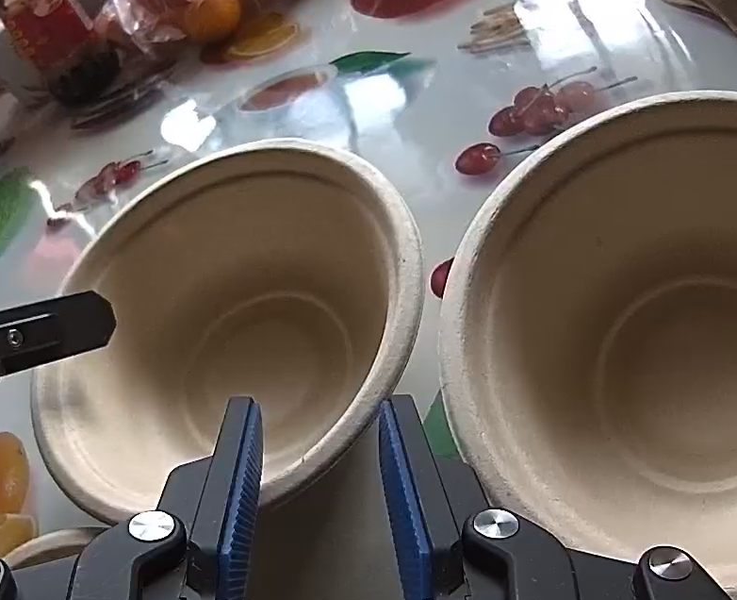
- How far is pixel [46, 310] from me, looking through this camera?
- Somewhere near 15.3 centimetres.
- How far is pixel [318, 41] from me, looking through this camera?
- Somewhere near 32.5 centimetres.
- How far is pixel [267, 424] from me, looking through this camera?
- Somewhere near 18.0 centimetres.
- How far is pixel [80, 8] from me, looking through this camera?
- Somewhere near 36.6 centimetres.
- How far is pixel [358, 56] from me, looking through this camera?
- Somewhere near 30.1 centimetres.
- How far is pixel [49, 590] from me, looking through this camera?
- Somewhere near 6.5 centimetres.
